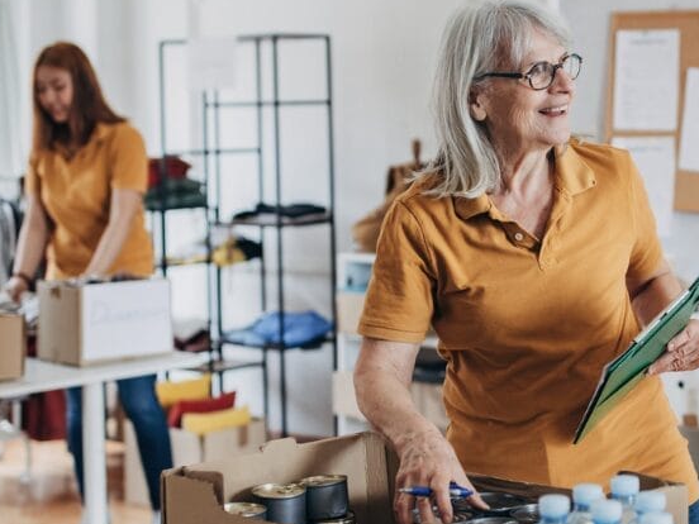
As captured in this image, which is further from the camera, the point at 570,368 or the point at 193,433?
the point at 193,433

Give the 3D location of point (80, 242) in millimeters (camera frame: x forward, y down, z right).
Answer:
(4664, -58, -824)

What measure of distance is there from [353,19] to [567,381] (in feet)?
14.1

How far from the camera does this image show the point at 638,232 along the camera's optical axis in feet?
7.62

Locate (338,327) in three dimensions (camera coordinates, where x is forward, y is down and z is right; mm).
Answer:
(5642, 249, -39)

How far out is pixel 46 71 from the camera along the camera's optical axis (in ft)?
14.7

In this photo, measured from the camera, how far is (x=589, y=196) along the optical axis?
7.36ft

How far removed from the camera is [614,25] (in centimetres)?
488

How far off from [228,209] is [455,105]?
470 centimetres

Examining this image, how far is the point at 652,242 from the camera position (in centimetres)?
238

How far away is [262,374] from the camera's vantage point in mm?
6689

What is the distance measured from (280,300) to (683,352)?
3.98 m

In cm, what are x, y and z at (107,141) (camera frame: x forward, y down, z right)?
(455, -36, -72)

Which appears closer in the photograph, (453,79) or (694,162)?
(453,79)

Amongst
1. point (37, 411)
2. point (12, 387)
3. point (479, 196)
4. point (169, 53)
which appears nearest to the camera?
point (479, 196)

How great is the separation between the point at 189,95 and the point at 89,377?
3.01 m

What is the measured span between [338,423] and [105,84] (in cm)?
240

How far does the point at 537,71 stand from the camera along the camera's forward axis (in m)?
2.16

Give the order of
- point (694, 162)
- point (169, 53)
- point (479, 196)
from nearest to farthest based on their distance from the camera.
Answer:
point (479, 196) < point (694, 162) < point (169, 53)

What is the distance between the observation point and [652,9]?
188 inches

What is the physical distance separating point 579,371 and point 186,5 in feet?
16.7

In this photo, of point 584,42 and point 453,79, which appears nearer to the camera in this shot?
point 453,79

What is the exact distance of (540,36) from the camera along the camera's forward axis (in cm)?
218
